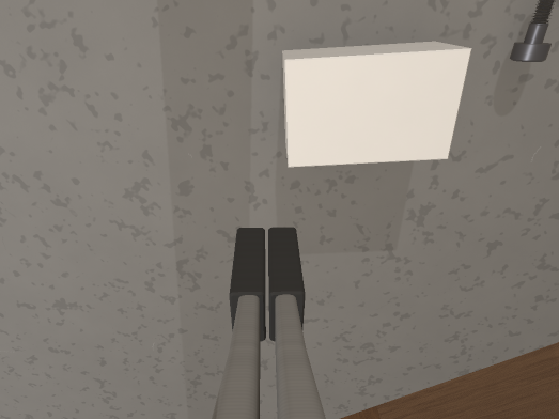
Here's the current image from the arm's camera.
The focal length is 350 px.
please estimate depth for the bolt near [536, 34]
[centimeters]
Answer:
20.9cm
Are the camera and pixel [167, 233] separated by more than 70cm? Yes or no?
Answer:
No
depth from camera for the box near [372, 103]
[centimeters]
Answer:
19.3cm
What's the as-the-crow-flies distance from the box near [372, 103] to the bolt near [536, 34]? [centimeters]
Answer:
11.0cm
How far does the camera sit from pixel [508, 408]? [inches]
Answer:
71.5in
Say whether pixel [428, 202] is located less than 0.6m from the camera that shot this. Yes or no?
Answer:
Yes
